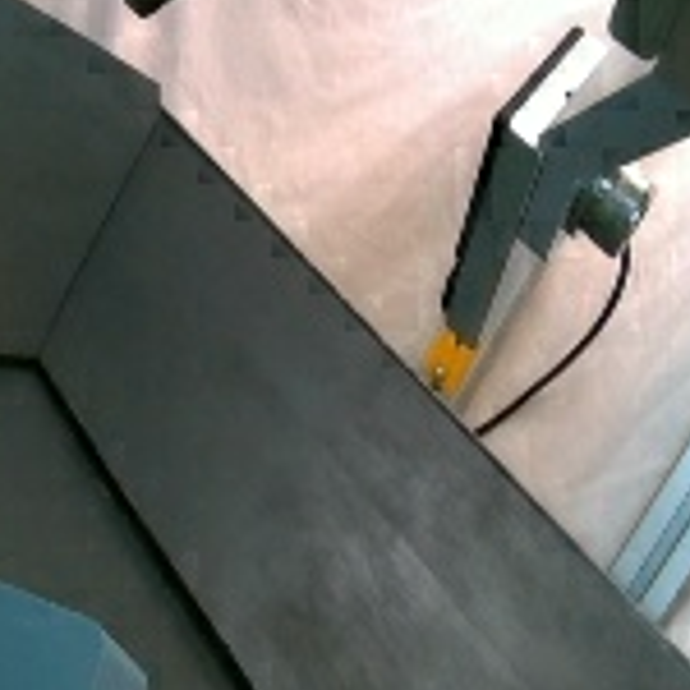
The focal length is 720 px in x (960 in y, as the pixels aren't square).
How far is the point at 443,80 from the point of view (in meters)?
0.639

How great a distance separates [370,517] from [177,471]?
12.9 centimetres

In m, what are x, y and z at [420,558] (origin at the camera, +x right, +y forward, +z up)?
(0.046, 0.472, -0.100)

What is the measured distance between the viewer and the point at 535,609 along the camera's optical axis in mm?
466

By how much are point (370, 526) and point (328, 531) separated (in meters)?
0.027

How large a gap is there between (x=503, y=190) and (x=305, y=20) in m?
0.663

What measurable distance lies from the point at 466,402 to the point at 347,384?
137mm

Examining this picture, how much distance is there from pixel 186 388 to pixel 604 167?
0.432 meters

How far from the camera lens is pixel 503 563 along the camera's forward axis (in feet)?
1.569

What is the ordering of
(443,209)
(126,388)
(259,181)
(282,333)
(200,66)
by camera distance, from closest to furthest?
(126,388) < (282,333) < (443,209) < (259,181) < (200,66)

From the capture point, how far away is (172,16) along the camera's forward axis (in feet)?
2.567

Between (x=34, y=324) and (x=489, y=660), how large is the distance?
0.348 m

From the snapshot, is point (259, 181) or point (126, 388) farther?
point (259, 181)

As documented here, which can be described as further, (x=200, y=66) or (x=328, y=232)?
(x=200, y=66)

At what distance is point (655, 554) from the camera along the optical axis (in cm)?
53.2

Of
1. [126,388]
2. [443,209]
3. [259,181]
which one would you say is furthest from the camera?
[259,181]

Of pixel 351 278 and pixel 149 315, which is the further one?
pixel 351 278

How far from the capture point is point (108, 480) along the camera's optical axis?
47.8 cm

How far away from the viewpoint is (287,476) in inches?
19.12

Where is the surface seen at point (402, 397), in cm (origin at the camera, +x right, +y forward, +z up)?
(4.0, 52.5, -2.7)

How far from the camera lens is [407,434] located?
51.2cm

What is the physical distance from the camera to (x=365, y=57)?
2.283ft

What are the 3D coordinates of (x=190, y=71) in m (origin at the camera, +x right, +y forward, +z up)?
(-0.169, 0.764, 0.226)
